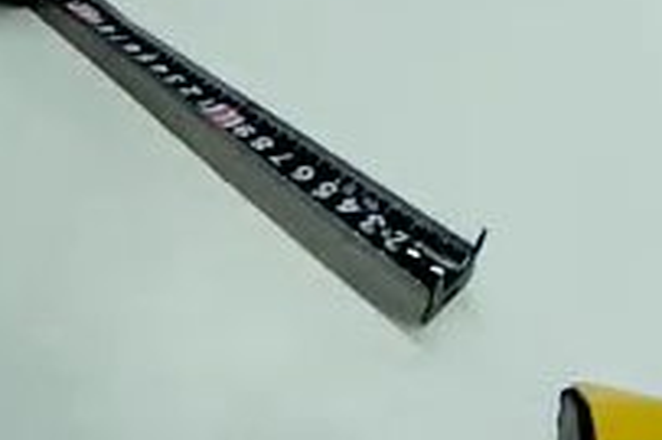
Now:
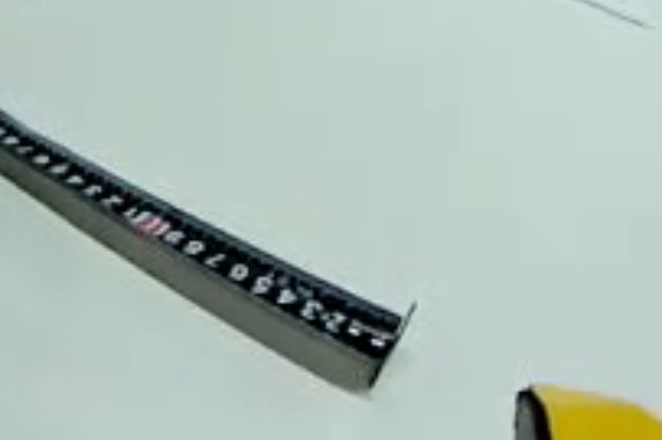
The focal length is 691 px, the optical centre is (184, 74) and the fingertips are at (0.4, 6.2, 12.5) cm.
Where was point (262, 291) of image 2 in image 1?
[324, 197]
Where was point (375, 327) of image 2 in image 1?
[439, 253]
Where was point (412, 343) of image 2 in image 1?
[485, 285]
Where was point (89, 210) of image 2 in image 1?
[169, 99]
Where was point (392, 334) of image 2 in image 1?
[457, 264]
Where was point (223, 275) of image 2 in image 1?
[286, 175]
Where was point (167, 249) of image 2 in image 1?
[235, 142]
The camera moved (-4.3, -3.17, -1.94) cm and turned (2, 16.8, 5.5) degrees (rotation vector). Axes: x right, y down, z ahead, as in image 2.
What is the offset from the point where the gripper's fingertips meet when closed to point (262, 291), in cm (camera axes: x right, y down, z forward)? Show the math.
Same point in image 1: (324, 197)
Lens distortion: small
Without the rotation = (324, 197) rotated by (-2, -16.8, -5.5) degrees = (132, 216)
Shift in x = 132 − 262 = -130 px
Pixels from centre = 132 − 184 = -52 px
Depth = (focal length × move right − pixels from centre × move ahead) / shift = (691 × (-4.3) − (-52) × (-1.94)) / (-130) = (-2971.3 − 100.88) / (-130) = -3072.18 / (-130) = 23.6 cm
Right of the camera ≈ 2.8 cm
Down from the camera ≈ 7.7 cm
Offset = (right, down, depth) − fingertips = (2.8, 7.7, 23.6) − (0.4, 6.2, 12.5) = (2.4, 1.5, 11.1) cm
Between the fingers? no
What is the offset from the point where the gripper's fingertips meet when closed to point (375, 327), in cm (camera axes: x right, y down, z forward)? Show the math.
Same point in image 1: (439, 253)
Lens distortion: significant, but it mostly cancels in the depth
Without the rotation = (439, 253) rotated by (-2, -16.8, -5.5) degrees = (243, 252)
Shift in x = 243 − 375 = -132 px
Pixels from centre = 243 − 184 = 59 px
Depth = (focal length × move right − pixels from centre × move ahead) / shift = (691 × (-4.3) − 59 × (-1.94)) / (-132) = (-2971.3 − (-114.46)) / (-132) = -2856.84 / (-132) = 21.6 cm
Right of the camera ≈ 6.5 cm
Down from the camera ≈ 8.6 cm
Offset = (right, down, depth) − fingertips = (6.5, 8.6, 21.6) − (0.4, 6.2, 12.5) = (6.1, 2.4, 9.1) cm
Between the fingers? no
